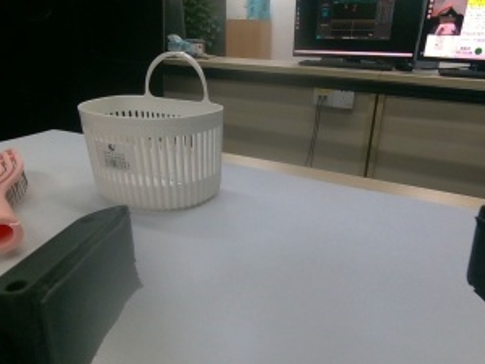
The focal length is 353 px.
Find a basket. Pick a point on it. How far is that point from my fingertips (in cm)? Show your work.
Where the fingertips would meet: at (297, 213), depth ≈ 11.2 cm
Basket: at (149, 149), depth ≈ 33.9 cm
Forward = object depth - fingertip depth = 33.9 - 11.2 = 22.7 cm
Right of the fingertips ≈ -12.4 cm
Down from the fingertips ≈ -4.9 cm
Distance = √(forward² + right² + down²) = √(22.7² + (-12.4)² + (-4.9)²) = 26.3 cm
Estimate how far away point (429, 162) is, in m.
1.47
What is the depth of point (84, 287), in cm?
6.5
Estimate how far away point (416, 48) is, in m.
1.62
